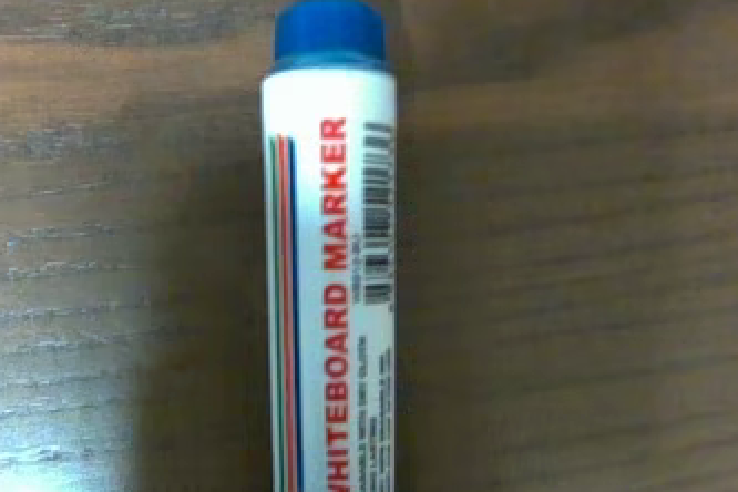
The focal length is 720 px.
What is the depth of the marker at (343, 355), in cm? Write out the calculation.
Actual span: about 1.4 cm
Endpoints: (271, 355), (393, 355)
Span in pixels = 393 - 271 = 122 px
Depth = focal length * actual span / span in pixels = 720 * 1.4 / 122 = 8.3 cm
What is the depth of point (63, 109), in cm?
9.3
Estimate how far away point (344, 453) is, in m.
0.08
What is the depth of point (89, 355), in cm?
9.6
